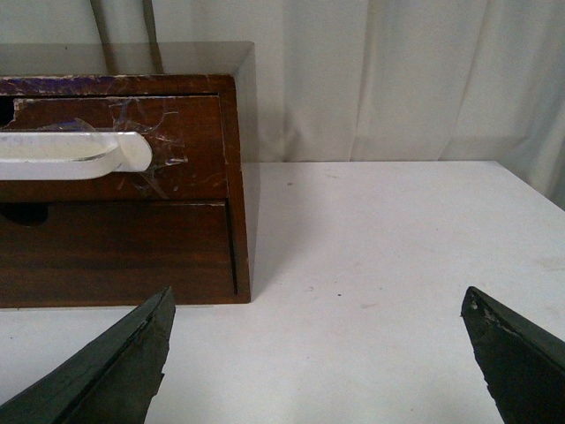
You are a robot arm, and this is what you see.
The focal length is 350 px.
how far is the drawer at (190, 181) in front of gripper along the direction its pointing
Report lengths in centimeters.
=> Roughly 17.3 cm ahead of the tips.
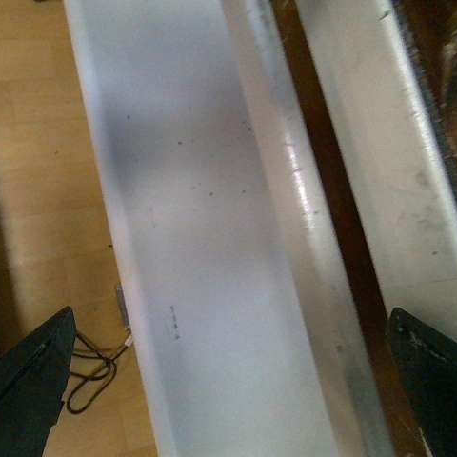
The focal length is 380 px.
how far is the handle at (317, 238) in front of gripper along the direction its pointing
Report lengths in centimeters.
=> Roughly 2.4 cm ahead of the tips.
